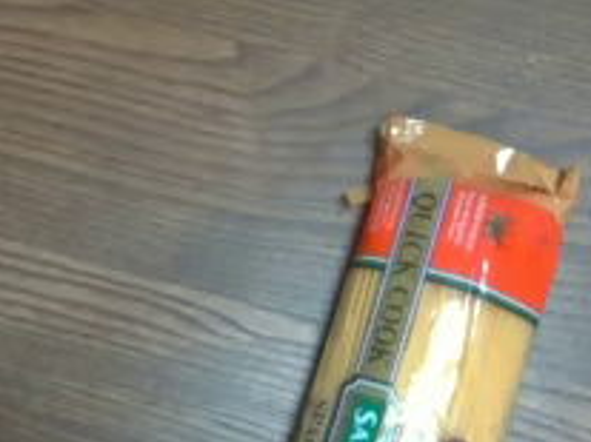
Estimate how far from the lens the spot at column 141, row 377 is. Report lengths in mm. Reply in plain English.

That's 408mm.

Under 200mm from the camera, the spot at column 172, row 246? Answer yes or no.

No.

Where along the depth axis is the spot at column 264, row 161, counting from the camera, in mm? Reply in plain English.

Estimated at 439mm.

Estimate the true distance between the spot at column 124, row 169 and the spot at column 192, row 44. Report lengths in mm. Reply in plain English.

About 70mm apart.

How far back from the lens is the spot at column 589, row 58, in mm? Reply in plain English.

Its depth is about 471mm.

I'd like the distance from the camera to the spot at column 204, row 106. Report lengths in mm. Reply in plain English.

I'd estimate 442mm.

